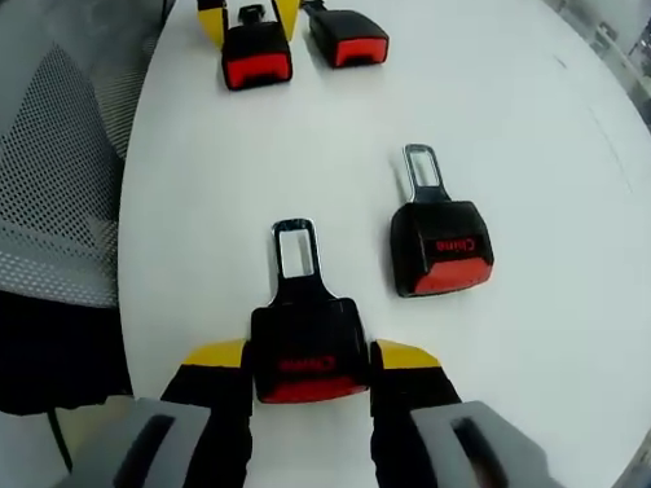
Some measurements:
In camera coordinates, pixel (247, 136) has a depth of 17.0 cm.
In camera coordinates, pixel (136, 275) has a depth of 13.4 cm.
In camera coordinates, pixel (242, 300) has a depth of 13.8 cm.
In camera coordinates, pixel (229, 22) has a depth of 21.9 cm.
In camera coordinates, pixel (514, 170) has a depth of 18.9 cm.
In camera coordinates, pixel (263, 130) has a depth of 17.3 cm.
